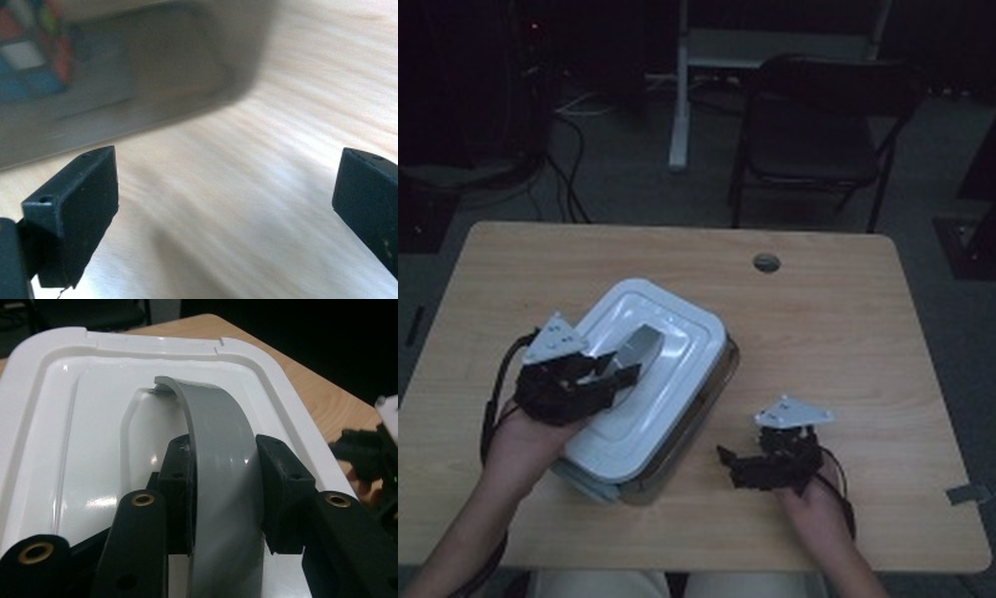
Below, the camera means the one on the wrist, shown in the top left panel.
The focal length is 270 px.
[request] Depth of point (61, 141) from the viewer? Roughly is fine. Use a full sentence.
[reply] The z-distance from the camera to point (61, 141) is 15 centimeters.
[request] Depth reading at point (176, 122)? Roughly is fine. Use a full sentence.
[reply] In this image, the depth of point (176, 122) is roughly 15 centimeters.
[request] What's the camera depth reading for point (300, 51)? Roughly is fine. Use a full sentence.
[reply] Point (300, 51) sits 18 centimeters from the camera.
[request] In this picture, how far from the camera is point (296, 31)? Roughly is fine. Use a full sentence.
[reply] The camera sees point (296, 31) at a depth of 19 centimeters.
